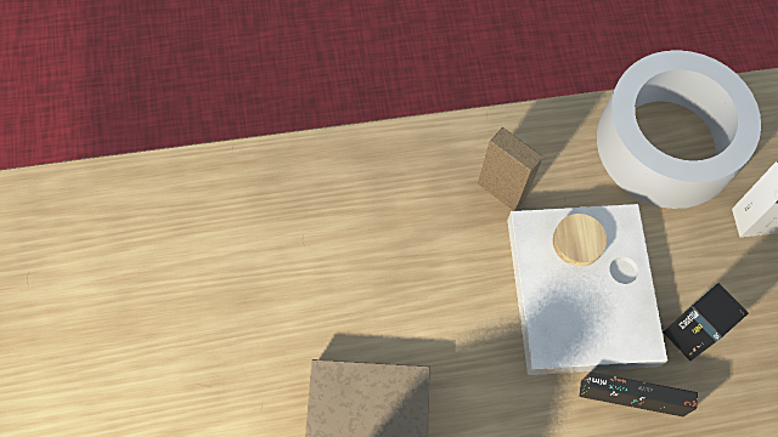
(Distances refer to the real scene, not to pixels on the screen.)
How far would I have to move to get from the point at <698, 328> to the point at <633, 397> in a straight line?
6.3 cm
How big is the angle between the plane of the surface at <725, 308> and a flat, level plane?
0 degrees
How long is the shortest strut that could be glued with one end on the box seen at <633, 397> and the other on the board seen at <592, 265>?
0.7 cm
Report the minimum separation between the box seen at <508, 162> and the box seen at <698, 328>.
13.8 cm
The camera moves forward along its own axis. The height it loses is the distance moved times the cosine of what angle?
23 degrees
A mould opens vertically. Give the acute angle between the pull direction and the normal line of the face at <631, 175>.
90 degrees
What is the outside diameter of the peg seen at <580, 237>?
3.7 cm
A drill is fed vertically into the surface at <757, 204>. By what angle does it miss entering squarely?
90 degrees
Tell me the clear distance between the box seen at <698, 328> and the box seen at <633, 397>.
2.9 cm
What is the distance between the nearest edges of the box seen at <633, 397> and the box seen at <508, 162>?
13.5 cm
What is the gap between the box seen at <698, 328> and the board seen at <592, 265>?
0.6 cm
